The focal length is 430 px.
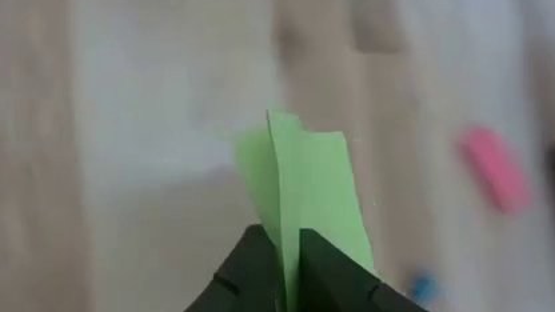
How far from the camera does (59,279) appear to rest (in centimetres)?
14.3

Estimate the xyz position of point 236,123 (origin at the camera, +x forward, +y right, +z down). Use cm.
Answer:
(18.4, -1.8, -1.4)

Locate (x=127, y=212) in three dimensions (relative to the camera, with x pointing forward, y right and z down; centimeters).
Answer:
(15.7, -5.6, 2.1)

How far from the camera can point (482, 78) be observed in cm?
25.9

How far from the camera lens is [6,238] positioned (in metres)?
0.138

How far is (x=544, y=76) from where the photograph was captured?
286mm

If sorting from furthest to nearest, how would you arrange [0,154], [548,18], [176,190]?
[548,18] → [176,190] → [0,154]

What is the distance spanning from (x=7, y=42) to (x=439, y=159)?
0.205m

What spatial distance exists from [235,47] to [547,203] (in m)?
0.211

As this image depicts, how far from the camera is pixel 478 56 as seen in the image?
10.26 inches

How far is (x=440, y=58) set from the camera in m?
0.246

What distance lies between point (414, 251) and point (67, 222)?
0.523 ft

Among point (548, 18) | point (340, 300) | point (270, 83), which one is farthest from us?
point (548, 18)

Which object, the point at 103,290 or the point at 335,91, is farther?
the point at 335,91

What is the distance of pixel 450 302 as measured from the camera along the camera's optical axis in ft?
0.726

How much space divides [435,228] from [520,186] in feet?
0.210

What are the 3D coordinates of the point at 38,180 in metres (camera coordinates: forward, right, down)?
(0.146, -0.084, 0.009)

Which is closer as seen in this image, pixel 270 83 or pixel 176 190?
pixel 176 190

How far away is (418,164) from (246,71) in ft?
0.334

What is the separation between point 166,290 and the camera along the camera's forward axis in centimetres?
15.9

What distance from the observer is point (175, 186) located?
0.550 feet

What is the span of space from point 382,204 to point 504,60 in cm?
13.3

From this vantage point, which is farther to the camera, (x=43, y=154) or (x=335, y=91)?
(x=335, y=91)
